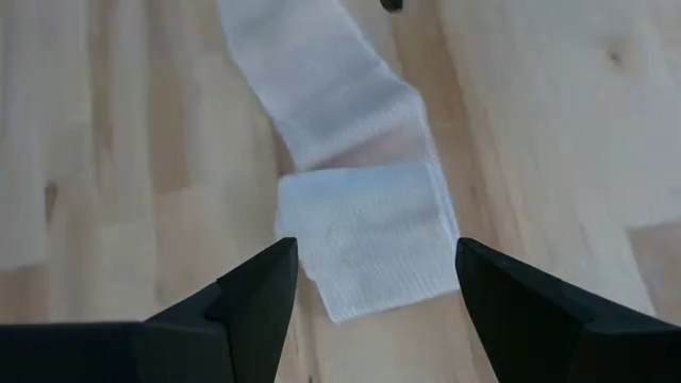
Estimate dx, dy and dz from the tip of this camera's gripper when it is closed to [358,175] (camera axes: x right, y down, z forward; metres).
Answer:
(-0.005, -0.027, 0.060)

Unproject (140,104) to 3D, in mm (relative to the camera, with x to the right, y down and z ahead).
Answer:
(-145, -62, 241)

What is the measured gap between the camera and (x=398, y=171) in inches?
6.42

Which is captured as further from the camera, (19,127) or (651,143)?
(19,127)

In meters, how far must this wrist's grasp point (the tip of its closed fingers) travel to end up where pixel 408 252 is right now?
0.05

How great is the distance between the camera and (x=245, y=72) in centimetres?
22.8

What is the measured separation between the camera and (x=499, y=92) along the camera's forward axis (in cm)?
19.3

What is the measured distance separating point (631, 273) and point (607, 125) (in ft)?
0.25

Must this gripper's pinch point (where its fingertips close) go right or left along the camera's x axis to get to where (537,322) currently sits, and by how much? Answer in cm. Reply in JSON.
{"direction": "right", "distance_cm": 2.8}

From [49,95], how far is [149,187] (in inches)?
4.79

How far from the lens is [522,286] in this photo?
0.07 m

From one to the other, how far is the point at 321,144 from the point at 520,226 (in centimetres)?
12.0

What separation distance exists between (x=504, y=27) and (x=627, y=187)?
0.11 m

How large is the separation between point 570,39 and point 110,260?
0.31m

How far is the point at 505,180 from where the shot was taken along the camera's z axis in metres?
0.18

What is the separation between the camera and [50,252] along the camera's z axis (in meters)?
0.24

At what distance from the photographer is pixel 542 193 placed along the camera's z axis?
7.10 inches

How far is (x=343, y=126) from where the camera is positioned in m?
0.21

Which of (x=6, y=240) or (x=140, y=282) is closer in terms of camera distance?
(x=140, y=282)

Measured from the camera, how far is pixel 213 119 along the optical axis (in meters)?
0.23

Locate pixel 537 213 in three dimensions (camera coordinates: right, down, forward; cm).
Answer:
(10.0, 1.1, 17.9)

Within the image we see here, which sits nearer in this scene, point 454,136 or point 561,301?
point 561,301

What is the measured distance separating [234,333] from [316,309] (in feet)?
0.46

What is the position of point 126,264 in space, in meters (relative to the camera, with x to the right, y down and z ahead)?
(-0.144, 0.047, 0.223)

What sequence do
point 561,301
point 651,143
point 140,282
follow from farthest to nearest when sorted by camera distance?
point 140,282
point 651,143
point 561,301

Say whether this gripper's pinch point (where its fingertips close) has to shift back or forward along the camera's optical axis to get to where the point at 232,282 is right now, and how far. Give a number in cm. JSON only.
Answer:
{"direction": "back", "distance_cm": 3.5}

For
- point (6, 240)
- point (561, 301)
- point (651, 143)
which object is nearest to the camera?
point (561, 301)
